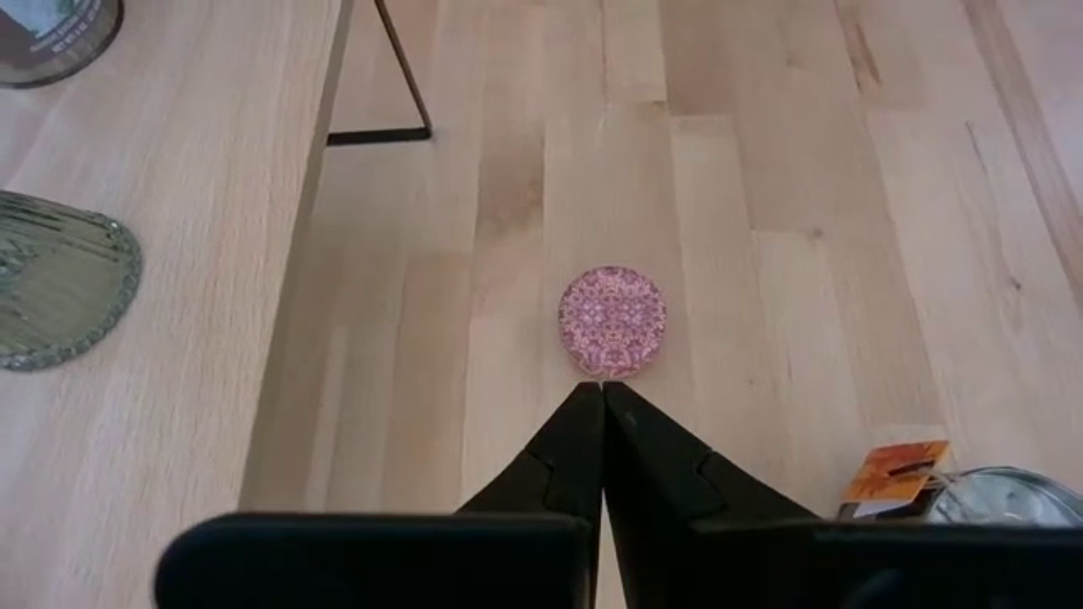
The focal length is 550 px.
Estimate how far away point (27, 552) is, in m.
0.18
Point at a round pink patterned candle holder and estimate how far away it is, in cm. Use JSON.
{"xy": [611, 315], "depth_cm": 31.6}
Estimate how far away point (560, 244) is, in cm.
37.7
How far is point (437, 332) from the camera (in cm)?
36.0
